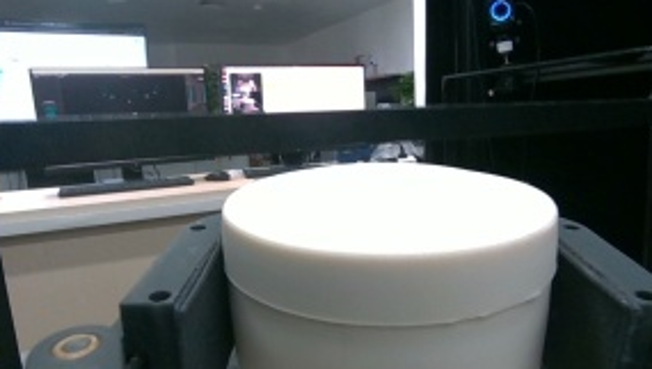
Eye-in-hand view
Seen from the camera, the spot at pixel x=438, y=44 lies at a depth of 1.28 m.
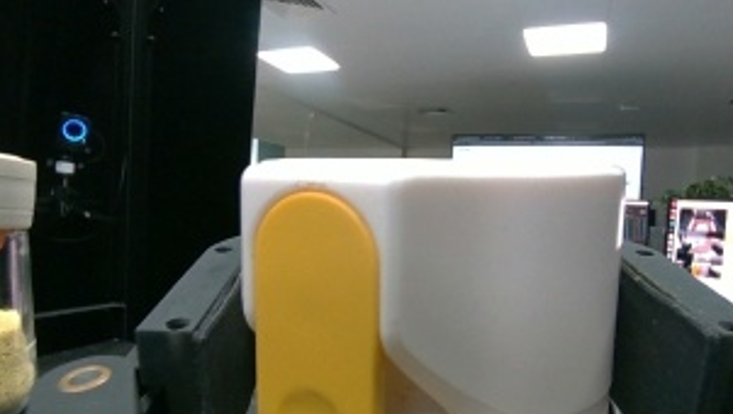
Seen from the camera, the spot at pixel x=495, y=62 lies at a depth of 4.06 m.
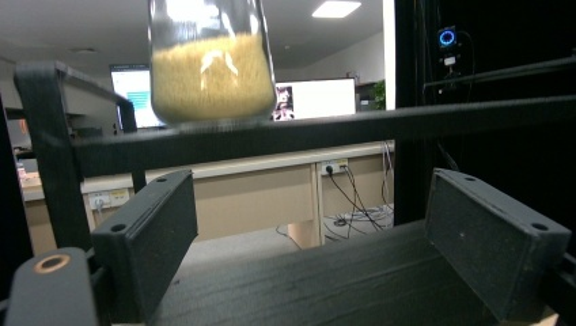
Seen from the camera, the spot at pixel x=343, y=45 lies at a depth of 5.19 m.
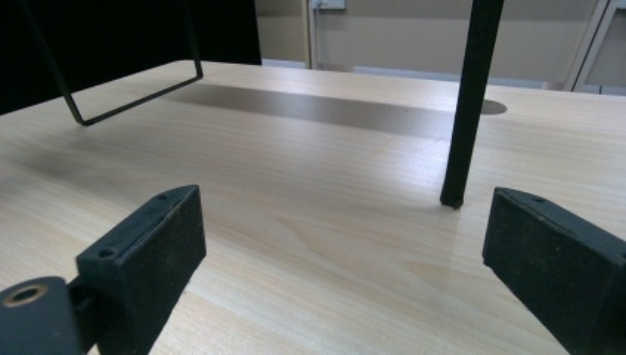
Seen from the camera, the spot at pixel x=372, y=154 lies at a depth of 0.25 m.
